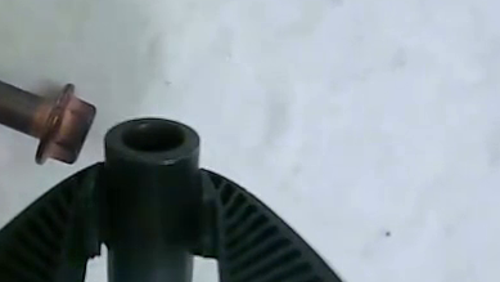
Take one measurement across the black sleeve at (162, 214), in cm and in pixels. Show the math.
Physical size: about 2.1 cm
Edges: (101, 211), (203, 216)
Size in pixels = sqrt((203 - 101)^2 + (216 - 211)^2) = 102 px
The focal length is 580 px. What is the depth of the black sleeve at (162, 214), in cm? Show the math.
Distance from the camera = focal length * physical size / size in pixels = 580 * 2.1 / 102 = 11.9 cm
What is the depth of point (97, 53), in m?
0.143
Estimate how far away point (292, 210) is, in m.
0.158
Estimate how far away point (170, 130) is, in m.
0.126
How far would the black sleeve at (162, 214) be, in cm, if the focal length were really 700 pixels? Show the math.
Distance from the camera = focal length * physical size / size in pixels = 700 * 2.1 / 102 = 14.4 cm
